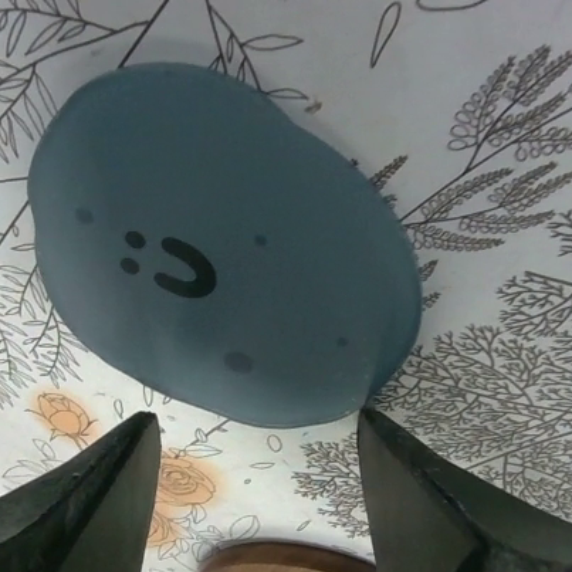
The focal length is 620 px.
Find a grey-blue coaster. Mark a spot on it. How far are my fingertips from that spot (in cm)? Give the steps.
Where the fingertips would meet: pixel (258, 423), depth ≈ 14.9 cm
Grey-blue coaster: pixel (227, 268), depth ≈ 12.4 cm
Forward = object depth − fingertip depth = 12.4 − 14.9 = -2.5 cm
Right of the fingertips ≈ -0.6 cm
Down from the fingertips ≈ -3.4 cm
Straight-line distance = √(forward² + right² + down²) = √((-2.5)² + (-0.6)² + (-3.4)²) = 4.3 cm
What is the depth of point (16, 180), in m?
0.125
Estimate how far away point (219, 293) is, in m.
0.130
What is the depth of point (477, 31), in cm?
8.5
